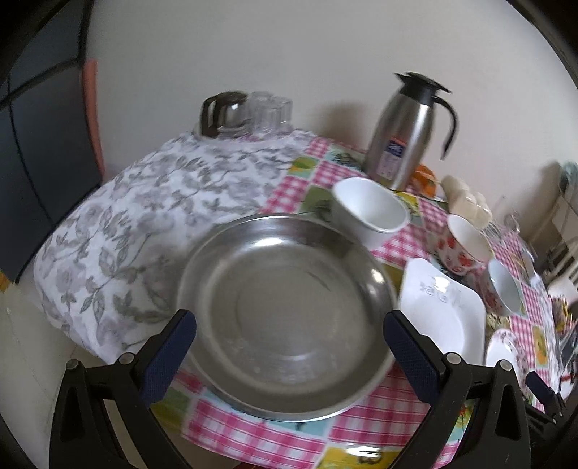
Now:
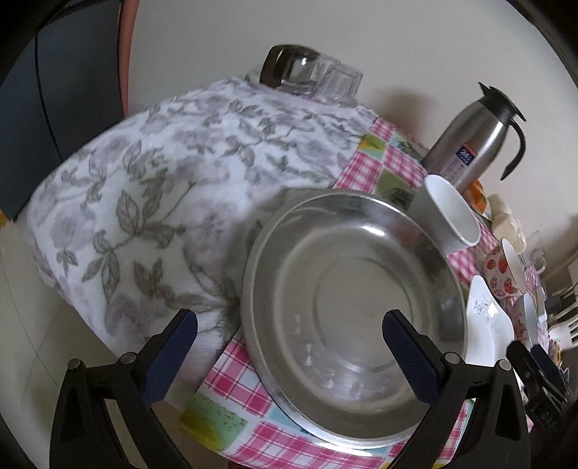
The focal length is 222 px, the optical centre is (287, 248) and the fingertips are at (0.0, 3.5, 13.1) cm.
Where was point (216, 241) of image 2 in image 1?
[165, 273]
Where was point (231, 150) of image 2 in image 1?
[176, 203]
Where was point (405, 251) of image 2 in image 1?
[325, 254]
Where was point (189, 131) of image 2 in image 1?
[145, 193]
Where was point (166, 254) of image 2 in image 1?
[133, 287]
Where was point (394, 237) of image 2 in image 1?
[311, 244]
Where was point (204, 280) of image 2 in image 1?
[158, 301]
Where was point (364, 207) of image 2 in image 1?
[275, 225]
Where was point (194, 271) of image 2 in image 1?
[151, 295]
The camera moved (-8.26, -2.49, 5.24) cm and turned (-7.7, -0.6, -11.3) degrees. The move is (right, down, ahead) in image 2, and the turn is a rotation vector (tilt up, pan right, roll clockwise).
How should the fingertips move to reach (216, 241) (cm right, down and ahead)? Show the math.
In image 1: (165, 273)
Lens distortion: too large to triangulate
Depth by eye ≈ 18.5 cm
Right of the camera ≈ -6.2 cm
Down from the camera ≈ -0.6 cm
Offset = (right, down, depth) - fingertips = (-6.2, -0.6, 18.5) - (0.0, 3.5, 13.1) = (-6.2, -4.1, 5.4) cm
If I closed now, would that point be between the fingertips? no
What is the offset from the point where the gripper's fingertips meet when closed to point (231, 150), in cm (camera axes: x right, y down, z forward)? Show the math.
In image 1: (176, 203)
Lens distortion: too large to triangulate
Depth by eye ≈ 25.0 cm
Right of the camera ≈ -7.0 cm
Down from the camera ≈ -12.1 cm
Offset = (right, down, depth) - fingertips = (-7.0, -12.1, 25.0) - (0.0, 3.5, 13.1) = (-7.0, -15.6, 11.9) cm
If I closed now, would that point be between the fingertips? no
